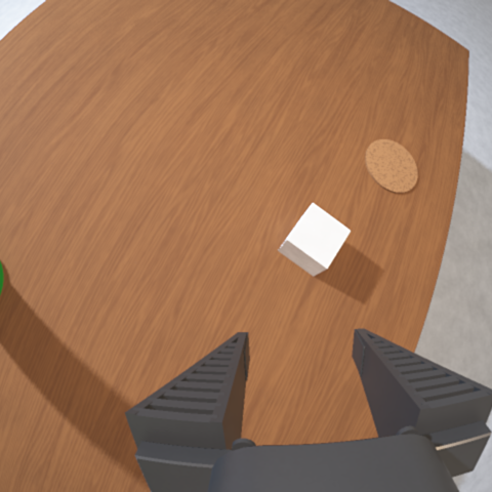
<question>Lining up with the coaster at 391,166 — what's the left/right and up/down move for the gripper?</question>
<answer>Right: 172 mm; up: 93 mm.</answer>
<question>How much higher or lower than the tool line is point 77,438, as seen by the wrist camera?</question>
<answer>Down: 231 mm.</answer>
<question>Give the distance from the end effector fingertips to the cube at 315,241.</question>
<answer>238 mm.</answer>
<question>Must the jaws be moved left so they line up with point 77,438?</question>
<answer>Yes.</answer>
